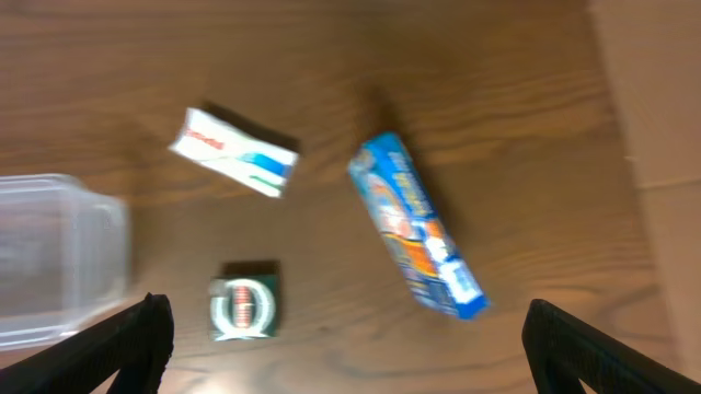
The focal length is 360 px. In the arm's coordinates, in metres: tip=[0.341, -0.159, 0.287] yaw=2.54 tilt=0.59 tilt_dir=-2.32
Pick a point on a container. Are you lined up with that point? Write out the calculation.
Container: at (64, 223)
Going straight down, the gripper lands at: (322, 269)
Error right in the picture ≈ -0.272 m
Error up in the picture ≈ 0.046 m
Picture right, in the arm's axes = (cos(yaw), sin(yaw)) = (cos(2.54), sin(2.54)) = (-0.824, 0.566)
Picture up, in the arm's axes = (-sin(yaw), cos(yaw)) = (-0.566, -0.824)
Move = error right * picture right + error up * picture up = -0.272 * (-0.824, 0.566) + 0.046 * (-0.566, -0.824) = (0.198, -0.192) m
New position = tip + move = (0.341, -0.159) + (0.198, -0.192) = (0.539, -0.351) m
Length of the move = sqrt(0.198^2 + (-0.192)^2) = 0.276 m
Lined up (within 0.02 m)? 0.276 >= 0.02, so no
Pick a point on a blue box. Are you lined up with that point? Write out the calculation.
Blue box: at (444, 286)
Going straight down, the gripper lands at: (322, 269)
Error right in the picture ≈ 0.100 m
Error up in the picture ≈ -0.010 m
Picture right, in the arm's axes = (cos(yaw), sin(yaw)) = (cos(2.54), sin(2.54)) = (-0.824, 0.566)
Picture up, in the arm's axes = (-sin(yaw), cos(yaw)) = (-0.566, -0.824)
Move = error right * picture right + error up * picture up = 0.100 * (-0.824, 0.566) + (-0.010) * (-0.566, -0.824) = (-0.077, 0.065) m
New position = tip + move = (0.341, -0.159) + (-0.077, 0.065) = (0.264, -0.094) m
Length of the move = sqrt((-0.077)^2 + 0.065^2) = 0.101 m
Lined up (within 0.02 m)? 0.101 >= 0.02, so no
